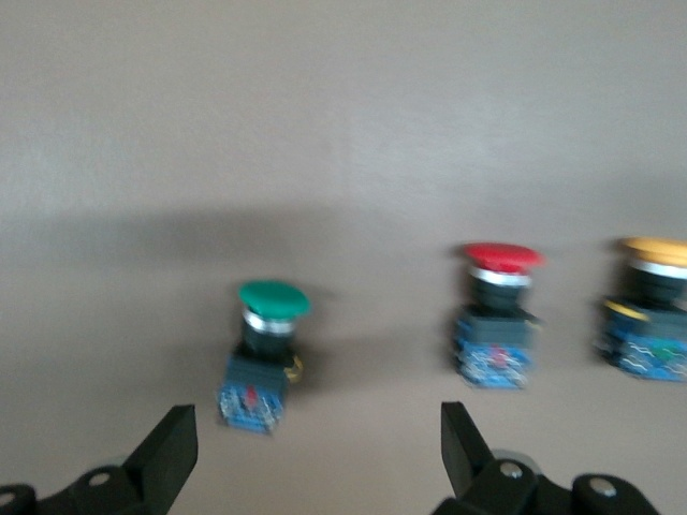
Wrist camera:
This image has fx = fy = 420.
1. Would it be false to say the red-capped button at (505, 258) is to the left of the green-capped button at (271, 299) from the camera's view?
yes
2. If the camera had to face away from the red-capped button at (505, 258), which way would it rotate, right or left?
left
